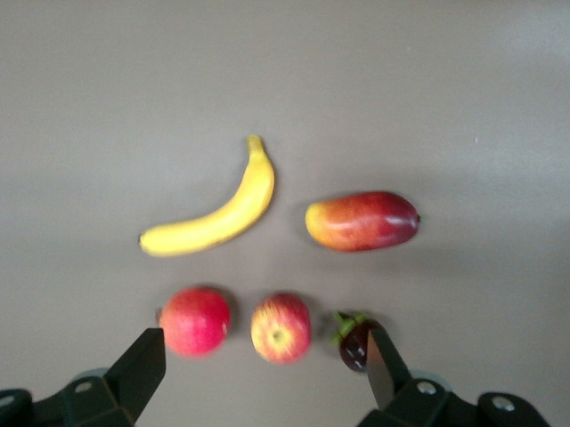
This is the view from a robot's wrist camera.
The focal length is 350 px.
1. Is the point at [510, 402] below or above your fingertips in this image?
below
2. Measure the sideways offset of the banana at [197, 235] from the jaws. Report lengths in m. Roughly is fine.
left 0.09 m
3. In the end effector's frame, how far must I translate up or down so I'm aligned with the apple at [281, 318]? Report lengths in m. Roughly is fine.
down 0.06 m
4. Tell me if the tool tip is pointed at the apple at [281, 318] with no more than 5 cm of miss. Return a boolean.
false
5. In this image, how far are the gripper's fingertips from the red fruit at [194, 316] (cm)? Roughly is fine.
24 cm
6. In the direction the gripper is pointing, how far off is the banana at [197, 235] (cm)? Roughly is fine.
24 cm
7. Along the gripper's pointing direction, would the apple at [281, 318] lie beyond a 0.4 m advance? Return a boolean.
false
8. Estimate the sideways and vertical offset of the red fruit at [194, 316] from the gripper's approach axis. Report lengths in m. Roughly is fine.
left 0.09 m / down 0.06 m
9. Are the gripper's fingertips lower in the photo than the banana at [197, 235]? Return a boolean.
true
